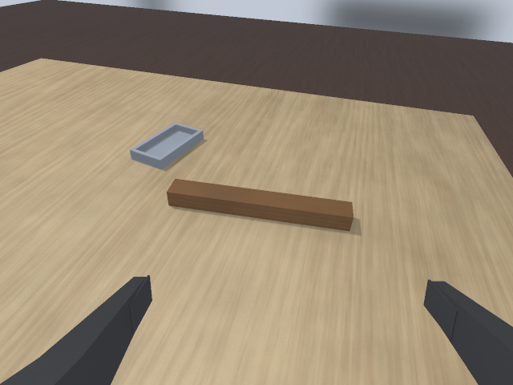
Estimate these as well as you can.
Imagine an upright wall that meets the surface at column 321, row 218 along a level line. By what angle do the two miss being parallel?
0°
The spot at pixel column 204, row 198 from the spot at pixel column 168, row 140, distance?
137 mm
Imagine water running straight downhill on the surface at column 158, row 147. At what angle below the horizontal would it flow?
1°
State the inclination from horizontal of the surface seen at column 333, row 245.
0°
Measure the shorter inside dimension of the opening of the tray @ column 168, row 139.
34 mm
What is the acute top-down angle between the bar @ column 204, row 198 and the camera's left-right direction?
10°
